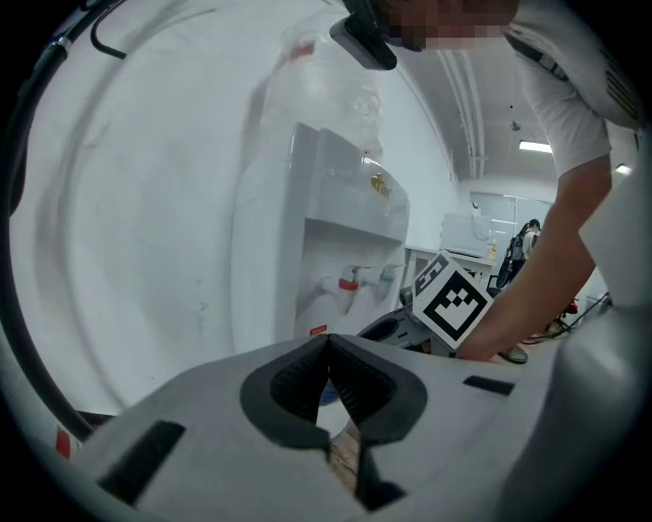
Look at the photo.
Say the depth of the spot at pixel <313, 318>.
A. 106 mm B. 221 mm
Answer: B.
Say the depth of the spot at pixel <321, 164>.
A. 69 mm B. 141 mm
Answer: B.
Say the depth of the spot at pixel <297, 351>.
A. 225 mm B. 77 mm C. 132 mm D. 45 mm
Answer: B.
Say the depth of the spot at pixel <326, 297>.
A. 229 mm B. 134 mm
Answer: A.
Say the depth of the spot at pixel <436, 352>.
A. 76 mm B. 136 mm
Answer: B.
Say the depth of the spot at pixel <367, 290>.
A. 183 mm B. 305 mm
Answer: B.
